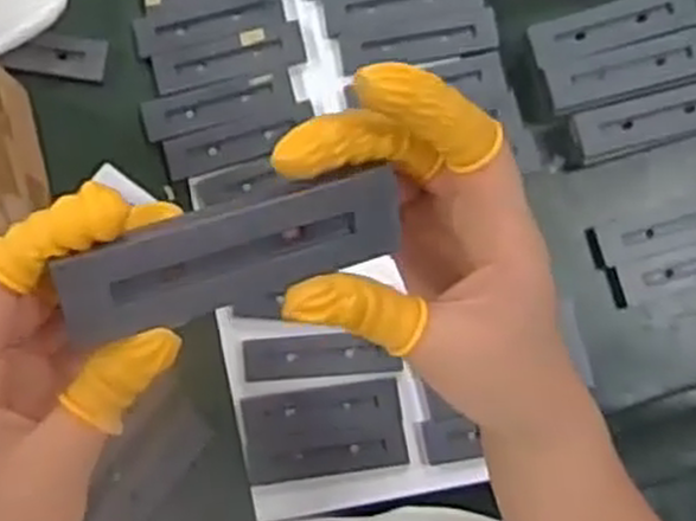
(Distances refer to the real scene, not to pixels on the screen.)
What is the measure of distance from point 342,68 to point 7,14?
0.788ft

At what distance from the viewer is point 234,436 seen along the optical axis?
64.5 cm

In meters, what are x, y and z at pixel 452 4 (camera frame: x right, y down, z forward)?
(0.070, -0.180, 0.668)

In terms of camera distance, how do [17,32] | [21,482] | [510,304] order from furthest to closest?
[17,32] → [510,304] → [21,482]

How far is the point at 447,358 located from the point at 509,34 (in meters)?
0.412

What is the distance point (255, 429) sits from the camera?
2.104ft

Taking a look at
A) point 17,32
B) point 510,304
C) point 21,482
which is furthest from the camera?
point 17,32

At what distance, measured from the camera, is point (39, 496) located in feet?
0.926

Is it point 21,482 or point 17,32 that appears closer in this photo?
point 21,482

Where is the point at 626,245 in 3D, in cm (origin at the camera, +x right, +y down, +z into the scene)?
(18.5, -1.0, 66.2)

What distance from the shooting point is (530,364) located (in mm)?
331

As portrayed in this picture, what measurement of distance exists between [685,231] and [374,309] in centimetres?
42.7

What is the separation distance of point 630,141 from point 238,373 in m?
0.305

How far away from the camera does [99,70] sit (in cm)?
65.6

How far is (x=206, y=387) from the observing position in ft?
2.119

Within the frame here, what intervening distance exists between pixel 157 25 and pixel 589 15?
0.975 feet

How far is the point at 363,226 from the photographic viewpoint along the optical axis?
30.0cm

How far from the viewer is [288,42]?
0.666 meters

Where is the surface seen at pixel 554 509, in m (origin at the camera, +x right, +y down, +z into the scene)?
(0.081, 0.100, 0.389)

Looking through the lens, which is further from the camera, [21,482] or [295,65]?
[295,65]

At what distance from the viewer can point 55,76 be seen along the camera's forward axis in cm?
65.3
